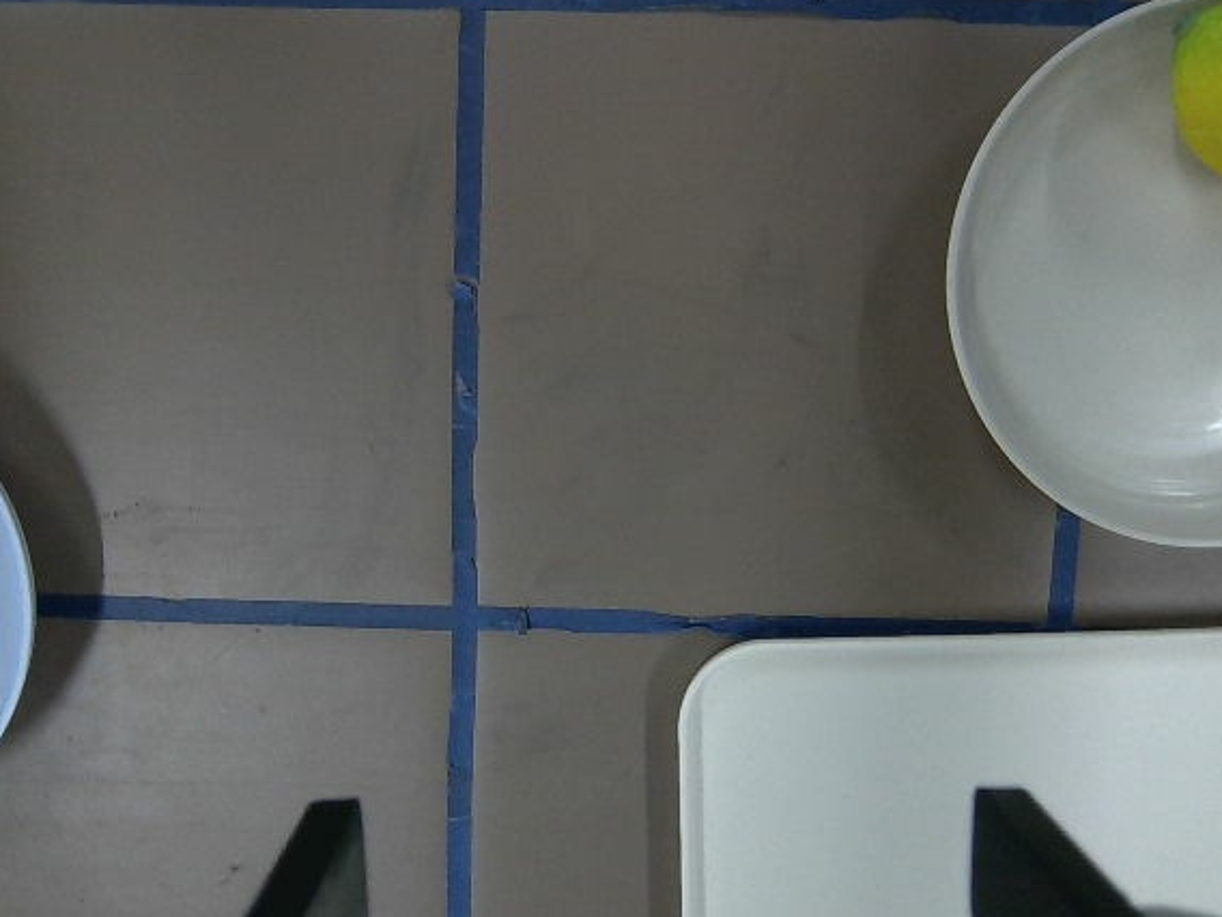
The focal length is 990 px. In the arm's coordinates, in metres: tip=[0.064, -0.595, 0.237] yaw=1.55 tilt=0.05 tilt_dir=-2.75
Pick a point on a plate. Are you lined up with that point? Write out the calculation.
Plate: pixel (1106, 261)
Spot straight below the gripper: (631, 569)
Gap right in the image ≈ 0.184 m
Gap up in the image ≈ 0.118 m
Image right, in the arm's axes = (cos(yaw), sin(yaw)) = (cos(1.55), sin(1.55)) = (0.021, 1.000)
Image up, in the arm's axes = (-sin(yaw), cos(yaw)) = (-1.000, 0.021)
Move = gap right * image right + gap up * image up = 0.184 * (0.021, 1.000) + 0.118 * (-1.000, 0.021) = (-0.114, 0.186) m
Target = tip + move = (0.064, -0.595) + (-0.114, 0.186) = (-0.050, -0.409) m
Distance to move = sqrt((-0.114)^2 + 0.186^2) = 0.218 m
Lined up (within 0.02 m)? 0.218 >= 0.02, so no
